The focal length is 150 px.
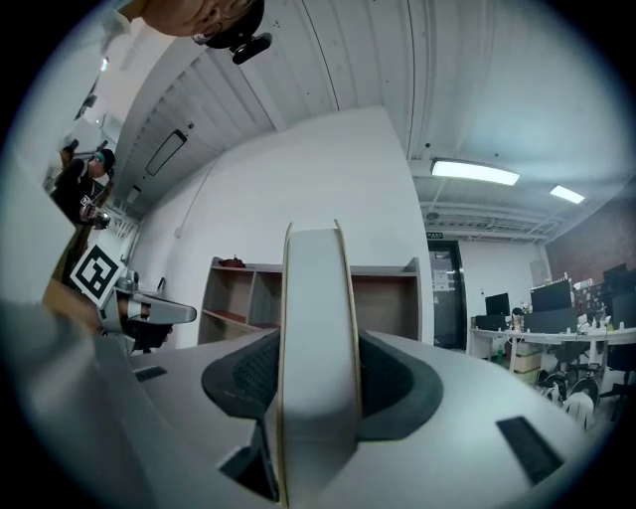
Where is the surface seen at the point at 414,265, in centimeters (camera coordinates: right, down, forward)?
(28.5, 3.4, 41.1)

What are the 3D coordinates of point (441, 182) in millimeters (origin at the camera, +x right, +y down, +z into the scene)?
(1566, -937, 1520)

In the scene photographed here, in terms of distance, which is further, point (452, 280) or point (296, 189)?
point (452, 280)

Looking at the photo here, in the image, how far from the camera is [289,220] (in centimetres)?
77.1

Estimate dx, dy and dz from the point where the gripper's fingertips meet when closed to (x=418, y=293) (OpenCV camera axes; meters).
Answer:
(0.283, 0.056, 0.265)

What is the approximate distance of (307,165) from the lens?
2.964ft

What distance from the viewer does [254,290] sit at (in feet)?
1.80

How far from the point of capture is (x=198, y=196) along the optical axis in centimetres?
132.0

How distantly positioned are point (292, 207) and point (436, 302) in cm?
341.2

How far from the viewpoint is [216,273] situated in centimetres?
67.9

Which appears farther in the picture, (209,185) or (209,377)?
(209,185)

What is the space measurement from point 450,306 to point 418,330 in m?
3.36

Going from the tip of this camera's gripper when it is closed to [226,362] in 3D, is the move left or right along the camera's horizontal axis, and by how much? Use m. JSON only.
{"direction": "left", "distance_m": 0.036}

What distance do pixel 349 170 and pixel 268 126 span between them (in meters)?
1.35

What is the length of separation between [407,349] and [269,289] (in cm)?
64.3

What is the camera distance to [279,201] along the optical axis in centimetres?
84.9

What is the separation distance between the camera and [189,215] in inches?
48.64

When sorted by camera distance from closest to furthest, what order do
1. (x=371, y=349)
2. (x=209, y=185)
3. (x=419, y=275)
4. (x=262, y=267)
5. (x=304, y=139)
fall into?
(x=371, y=349)
(x=419, y=275)
(x=262, y=267)
(x=304, y=139)
(x=209, y=185)

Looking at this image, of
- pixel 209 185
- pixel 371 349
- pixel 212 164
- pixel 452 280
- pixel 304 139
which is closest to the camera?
pixel 371 349

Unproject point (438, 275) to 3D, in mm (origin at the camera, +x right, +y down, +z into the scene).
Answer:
(2584, 460, 2778)

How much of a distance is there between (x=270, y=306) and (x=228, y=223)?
2.254ft

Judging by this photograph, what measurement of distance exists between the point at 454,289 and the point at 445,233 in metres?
1.23

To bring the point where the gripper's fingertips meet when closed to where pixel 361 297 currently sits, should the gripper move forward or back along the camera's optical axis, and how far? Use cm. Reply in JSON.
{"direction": "forward", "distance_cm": 43.1}

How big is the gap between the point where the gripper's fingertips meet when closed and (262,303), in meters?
0.56

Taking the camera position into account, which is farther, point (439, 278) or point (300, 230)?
point (439, 278)

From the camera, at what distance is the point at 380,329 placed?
48.0cm

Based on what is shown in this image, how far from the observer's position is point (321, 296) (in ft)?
0.33
